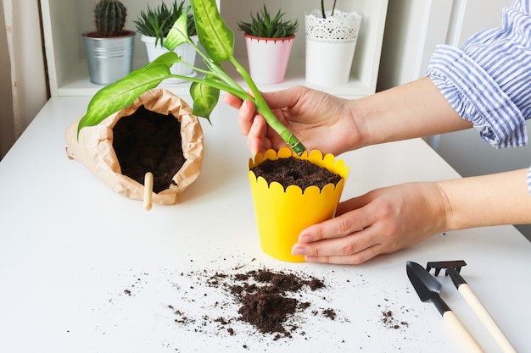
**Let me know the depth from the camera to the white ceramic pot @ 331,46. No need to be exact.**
151 cm

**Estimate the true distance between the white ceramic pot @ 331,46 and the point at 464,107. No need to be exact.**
42 cm

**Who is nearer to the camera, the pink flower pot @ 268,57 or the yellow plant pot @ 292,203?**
the yellow plant pot

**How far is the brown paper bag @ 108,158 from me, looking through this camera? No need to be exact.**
111 cm

